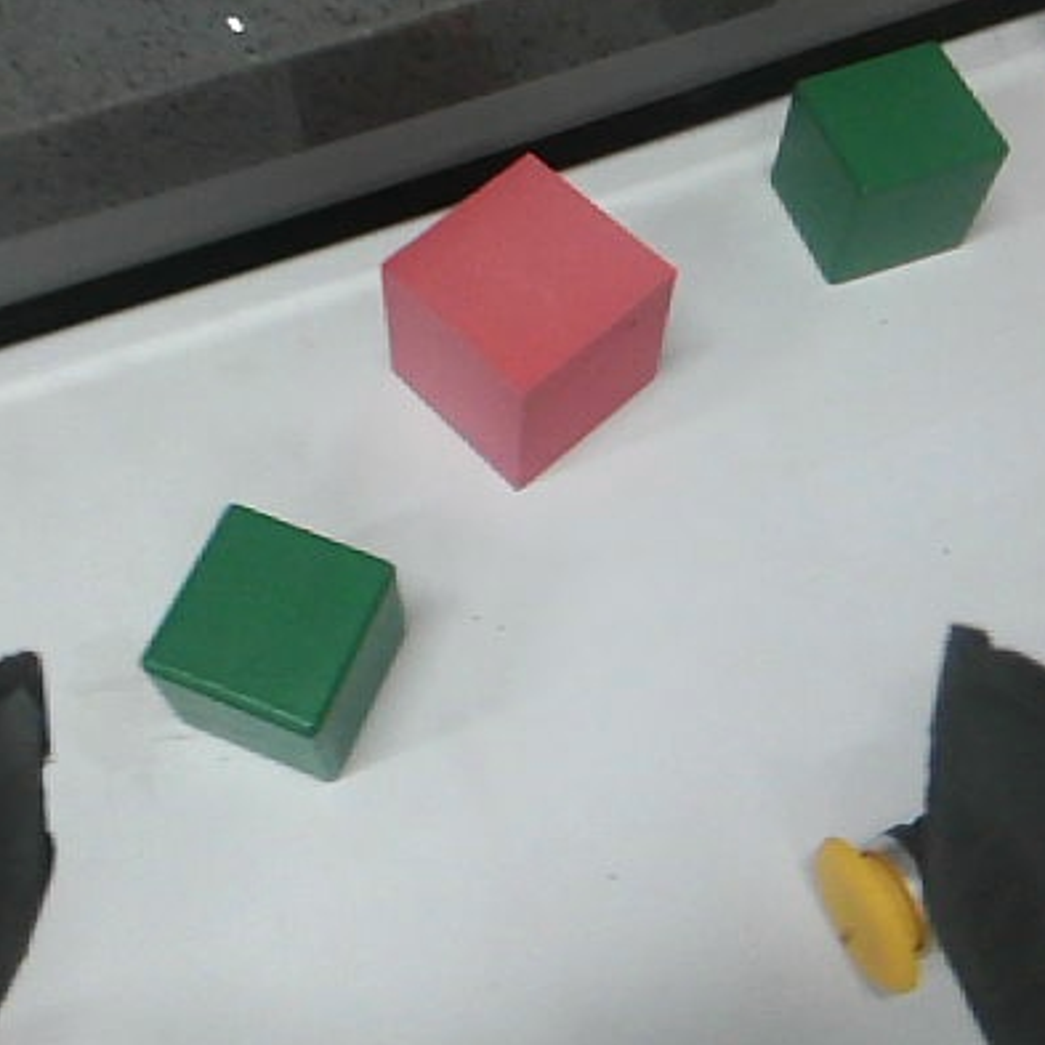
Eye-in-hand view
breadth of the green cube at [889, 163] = 0.069 m
